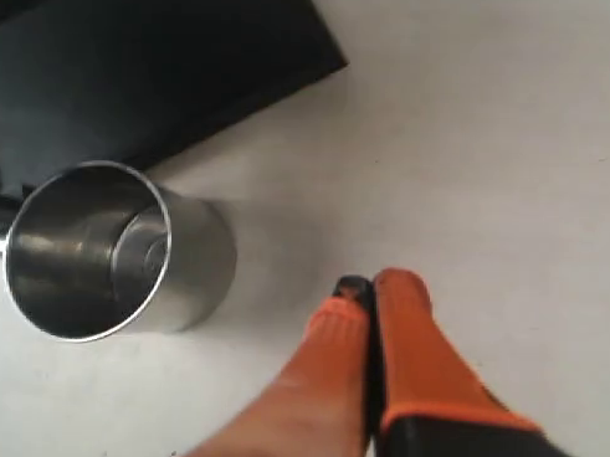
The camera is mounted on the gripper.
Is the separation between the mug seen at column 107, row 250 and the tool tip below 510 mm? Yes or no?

Yes.

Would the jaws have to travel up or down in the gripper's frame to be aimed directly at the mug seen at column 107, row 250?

Down.

